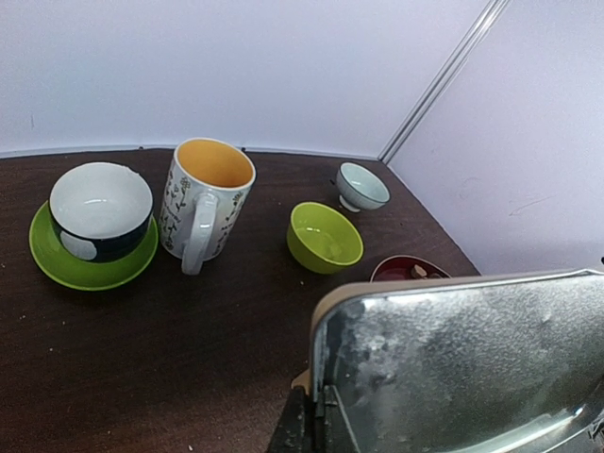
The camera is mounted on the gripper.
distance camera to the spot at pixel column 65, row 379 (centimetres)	19.9
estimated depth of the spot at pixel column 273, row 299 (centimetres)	37.8
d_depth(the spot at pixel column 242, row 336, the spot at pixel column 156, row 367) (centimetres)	7.0
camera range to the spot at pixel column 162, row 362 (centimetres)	26.1
